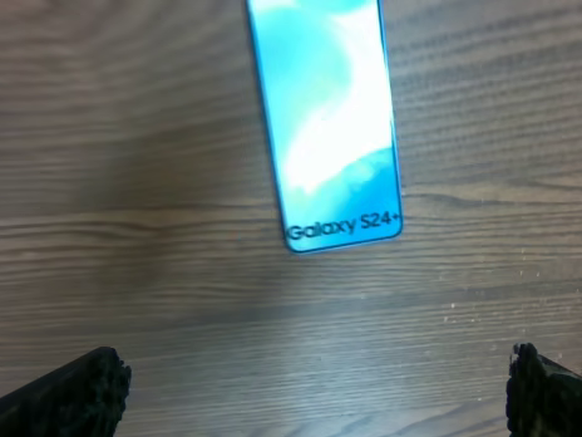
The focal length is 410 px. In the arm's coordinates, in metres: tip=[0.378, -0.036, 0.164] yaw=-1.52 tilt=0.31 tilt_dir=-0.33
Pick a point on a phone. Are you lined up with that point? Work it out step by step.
Phone: pixel (319, 38)
Where the gripper would land: (289, 238)
Error right in the image ≈ 0.017 m
Error up in the image ≈ 0.115 m
Image right, in the arm's axes = (cos(yaw), sin(yaw)) = (cos(-1.52), sin(-1.52)) = (0.051, -0.999)
Image up, in the arm's axes = (-sin(yaw), cos(yaw)) = (0.999, 0.051)
Move = error right * image right + error up * image up = 0.017 * (0.051, -0.999) + 0.115 * (0.999, 0.051) = (0.116, -0.011) m
New position = tip + move = (0.378, -0.036) + (0.116, -0.011) = (0.494, -0.047) m
Distance to move = sqrt(0.116^2 + (-0.011)^2) = 0.117 m
Lined up (within 0.02 m)? 0.117 >= 0.02, so no
